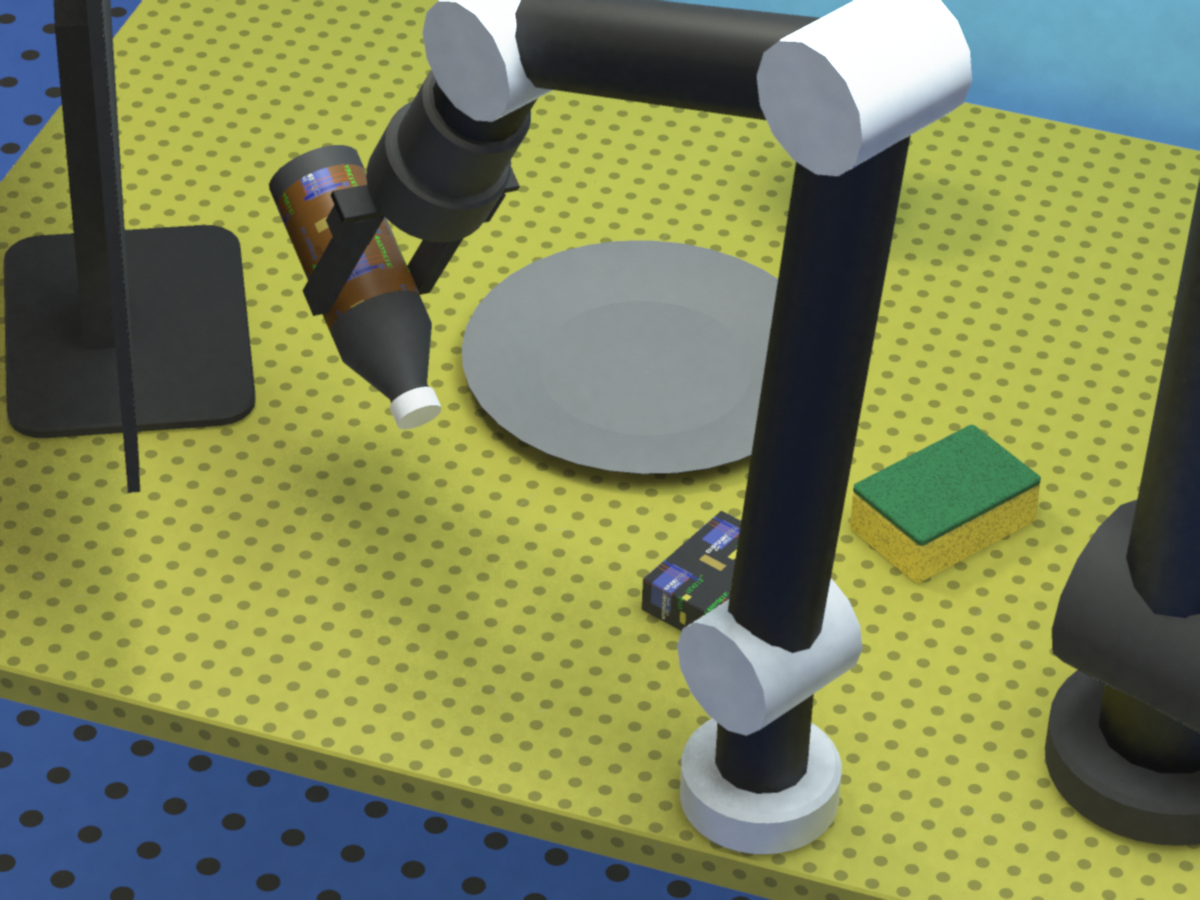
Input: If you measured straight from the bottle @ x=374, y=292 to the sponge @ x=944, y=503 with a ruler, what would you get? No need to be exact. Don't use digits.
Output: forty centimetres
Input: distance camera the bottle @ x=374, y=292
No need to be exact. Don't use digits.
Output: two hundred twenty-nine centimetres
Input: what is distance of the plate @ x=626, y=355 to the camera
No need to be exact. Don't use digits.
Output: two hundred fifty-six centimetres
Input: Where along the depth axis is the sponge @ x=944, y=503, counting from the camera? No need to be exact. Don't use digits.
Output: two hundred thirty-nine centimetres
